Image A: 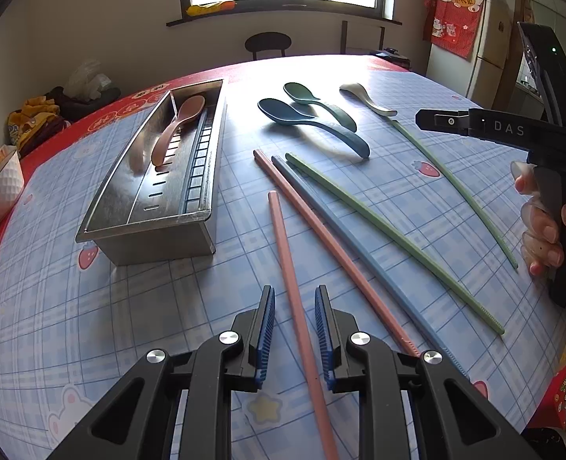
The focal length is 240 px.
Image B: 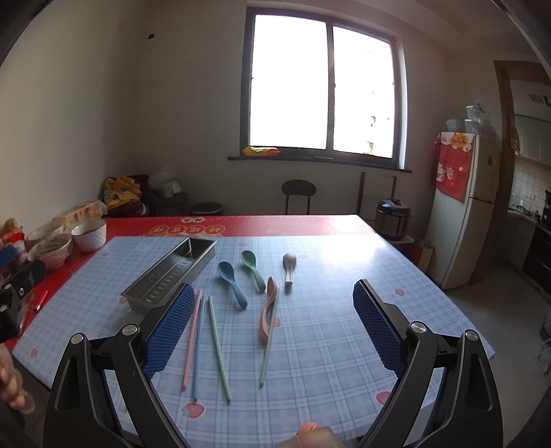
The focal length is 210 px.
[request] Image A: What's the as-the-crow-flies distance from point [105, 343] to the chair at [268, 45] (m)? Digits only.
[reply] 1.386
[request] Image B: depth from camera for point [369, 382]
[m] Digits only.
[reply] 0.224
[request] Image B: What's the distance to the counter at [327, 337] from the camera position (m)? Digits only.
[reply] 0.316
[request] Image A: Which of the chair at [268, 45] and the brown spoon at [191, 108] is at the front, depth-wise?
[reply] brown spoon
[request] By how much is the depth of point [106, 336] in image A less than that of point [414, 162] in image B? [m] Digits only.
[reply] 1.443
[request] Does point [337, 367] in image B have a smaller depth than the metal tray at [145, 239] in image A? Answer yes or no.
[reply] No
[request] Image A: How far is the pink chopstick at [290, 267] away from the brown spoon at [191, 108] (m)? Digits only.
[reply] 0.268
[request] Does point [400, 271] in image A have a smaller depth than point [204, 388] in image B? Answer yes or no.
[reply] Yes
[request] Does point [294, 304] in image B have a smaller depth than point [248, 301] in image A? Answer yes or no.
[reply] No
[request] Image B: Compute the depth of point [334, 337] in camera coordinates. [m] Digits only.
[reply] 0.315
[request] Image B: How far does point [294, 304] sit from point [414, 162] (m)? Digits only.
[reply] 1.868
